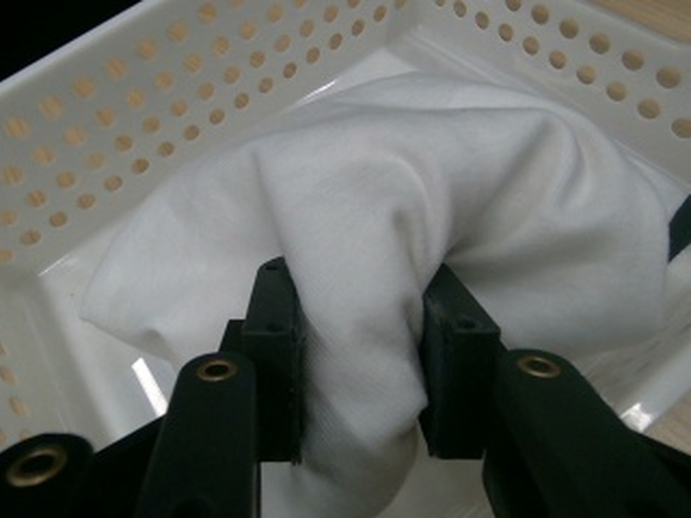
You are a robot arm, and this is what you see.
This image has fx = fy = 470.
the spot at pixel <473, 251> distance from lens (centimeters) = 9.4
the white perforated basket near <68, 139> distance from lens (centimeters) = 18.8
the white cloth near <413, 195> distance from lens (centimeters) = 8.0
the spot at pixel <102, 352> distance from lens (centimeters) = 19.8
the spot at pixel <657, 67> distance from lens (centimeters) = 19.0
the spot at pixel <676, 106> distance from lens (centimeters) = 19.2
